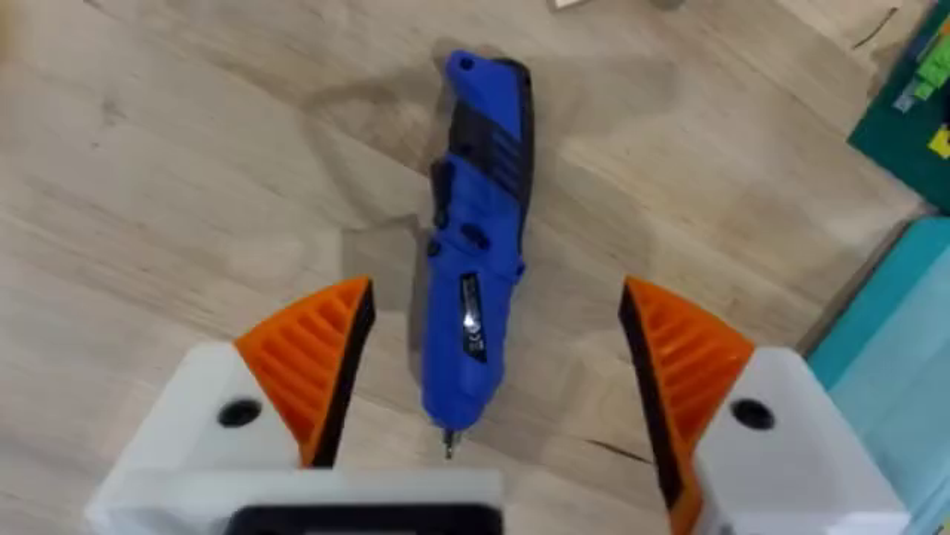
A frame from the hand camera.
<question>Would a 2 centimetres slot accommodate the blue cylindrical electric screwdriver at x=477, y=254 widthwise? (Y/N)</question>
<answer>N</answer>
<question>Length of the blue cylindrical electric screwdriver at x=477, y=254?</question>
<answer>about 19.7 centimetres</answer>
